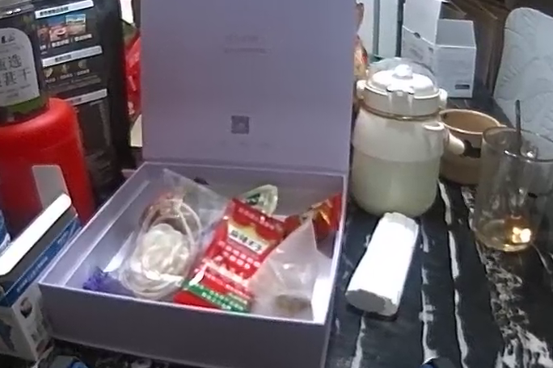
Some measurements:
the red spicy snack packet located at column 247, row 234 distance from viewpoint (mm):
444
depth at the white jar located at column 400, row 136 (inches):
18.2
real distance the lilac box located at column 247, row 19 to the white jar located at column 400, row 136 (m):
0.189
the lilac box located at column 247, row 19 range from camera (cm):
46.2
